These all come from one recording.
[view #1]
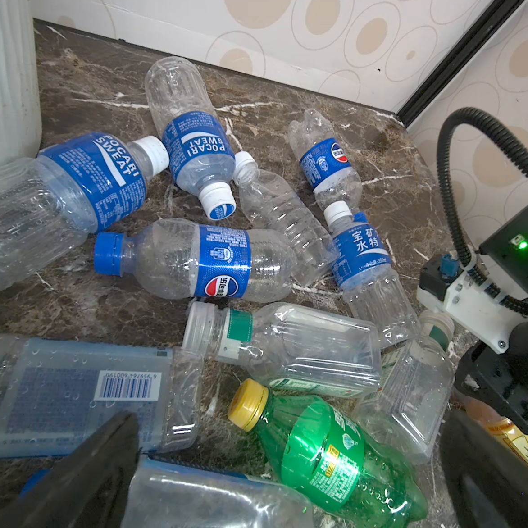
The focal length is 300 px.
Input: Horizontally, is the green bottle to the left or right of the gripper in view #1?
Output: right
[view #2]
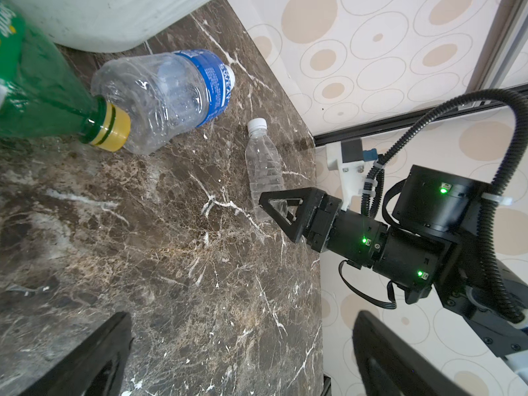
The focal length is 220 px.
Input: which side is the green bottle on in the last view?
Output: left
